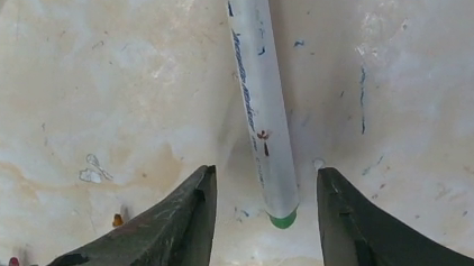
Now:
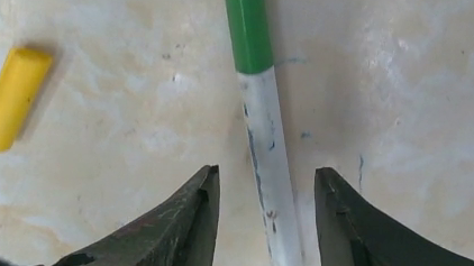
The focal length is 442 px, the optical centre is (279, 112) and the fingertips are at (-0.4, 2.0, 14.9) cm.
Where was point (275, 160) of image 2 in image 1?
[265, 69]
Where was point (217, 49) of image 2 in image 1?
out of view
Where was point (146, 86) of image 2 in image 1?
out of view
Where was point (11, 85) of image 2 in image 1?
out of view
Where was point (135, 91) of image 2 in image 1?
out of view
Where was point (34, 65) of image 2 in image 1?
out of view
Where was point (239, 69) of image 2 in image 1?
out of view
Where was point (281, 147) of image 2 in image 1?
[272, 57]
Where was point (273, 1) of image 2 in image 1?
out of view
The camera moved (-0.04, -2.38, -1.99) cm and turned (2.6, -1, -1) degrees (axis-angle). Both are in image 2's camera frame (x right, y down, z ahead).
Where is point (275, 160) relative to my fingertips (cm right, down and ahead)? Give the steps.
Match in image 1: (265, 69)
Lens distortion: small
Corrected for the turn = (265, 69) rotated by (-2.6, 1, 1) degrees = (273, 89)
Parallax in y = 89 - 160 = -71 px
Pixels from centre = 89 - 112 = -23 px
Depth = (focal length * move down - pixels from centre * move ahead) / parallax = (442 * (-2.38) - (-23) * (-1.99)) / (-71) = (-1051.96 - 45.77) / (-71) = -1097.73 / (-71) = 15.5 cm
Right of the camera = (x - centre x) * depth / focal length = (275 - 279) * 15.5 / 442 = -0.1 cm
Down from the camera = (y - centre y) * depth / focal length = (160 - 112) * 15.5 / 442 = 1.7 cm
Offset = (right, down, depth) - fingertips = (-0.1, 1.7, 15.5) - (-0.4, 2.0, 14.9) = (0.3, -0.3, 0.6) cm
Between the fingers? maybe
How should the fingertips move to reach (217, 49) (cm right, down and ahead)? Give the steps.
Match in image 1: out of view, so can't triangulate
Depth by eye: about 15.1 cm
Right of the camera = (x - centre x) * depth / focal length = (217 - 279) * 15.1 / 442 = -2.1 cm
Down from the camera = (y - centre y) * depth / focal length = (49 - 112) * 15.1 / 442 = -2.2 cm
Offset = (right, down, depth) - fingertips = (-2.1, -2.2, 15.1) - (-0.4, 2.0, 14.9) = (-1.7, -4.2, 0.2) cm
Between the fingers? no
